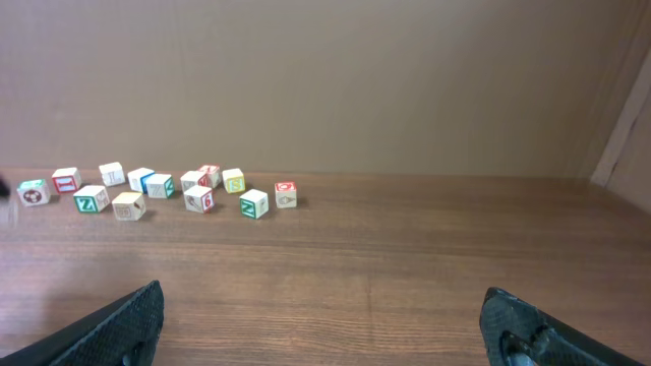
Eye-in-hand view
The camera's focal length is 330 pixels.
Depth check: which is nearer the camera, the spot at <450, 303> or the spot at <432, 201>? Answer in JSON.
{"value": "spot at <450, 303>"}
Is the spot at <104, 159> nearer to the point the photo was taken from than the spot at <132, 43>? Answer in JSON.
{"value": false}
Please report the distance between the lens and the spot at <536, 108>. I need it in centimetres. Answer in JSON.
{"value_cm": 58.1}
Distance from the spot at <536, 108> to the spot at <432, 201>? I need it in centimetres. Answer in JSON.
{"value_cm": 26.2}
